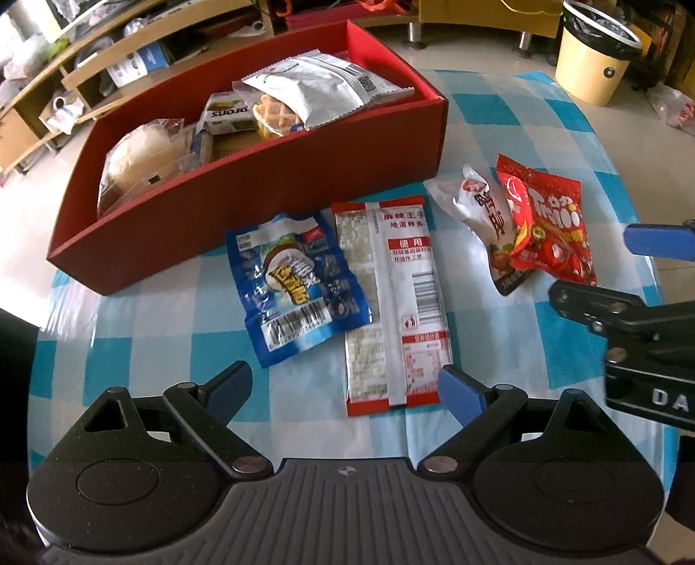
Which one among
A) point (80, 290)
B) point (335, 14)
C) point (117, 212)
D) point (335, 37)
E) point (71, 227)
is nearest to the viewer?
point (117, 212)

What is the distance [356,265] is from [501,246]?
0.301 feet

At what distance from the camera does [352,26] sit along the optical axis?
0.23 metres

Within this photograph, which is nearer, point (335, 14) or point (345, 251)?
point (345, 251)

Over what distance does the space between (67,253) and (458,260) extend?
0.854 ft

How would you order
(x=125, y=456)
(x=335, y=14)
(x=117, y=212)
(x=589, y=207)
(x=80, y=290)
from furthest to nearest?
(x=335, y=14) > (x=80, y=290) > (x=589, y=207) > (x=117, y=212) > (x=125, y=456)

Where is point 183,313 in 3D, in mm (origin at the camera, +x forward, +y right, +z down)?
(201, -111, 13)

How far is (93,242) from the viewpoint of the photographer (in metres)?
0.16

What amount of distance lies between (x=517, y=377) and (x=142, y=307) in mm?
256

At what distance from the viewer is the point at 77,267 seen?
0.561 feet

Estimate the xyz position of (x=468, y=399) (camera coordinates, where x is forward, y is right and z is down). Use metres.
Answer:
(0.107, 0.044, 0.038)

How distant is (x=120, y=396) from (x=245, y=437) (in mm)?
105

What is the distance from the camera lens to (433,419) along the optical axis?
163 mm

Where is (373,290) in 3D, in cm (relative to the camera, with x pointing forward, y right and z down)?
(18.3, 1.5, -0.2)

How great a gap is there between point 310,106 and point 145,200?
4.25 inches

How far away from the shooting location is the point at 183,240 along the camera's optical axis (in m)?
0.20

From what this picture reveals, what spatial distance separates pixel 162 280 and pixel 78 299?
0.351 ft

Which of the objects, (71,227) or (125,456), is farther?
(71,227)

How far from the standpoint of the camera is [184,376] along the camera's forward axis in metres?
0.18

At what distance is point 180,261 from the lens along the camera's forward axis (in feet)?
0.70

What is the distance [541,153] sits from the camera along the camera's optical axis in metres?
0.23

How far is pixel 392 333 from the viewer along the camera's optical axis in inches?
6.78

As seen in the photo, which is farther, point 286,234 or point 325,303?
point 286,234
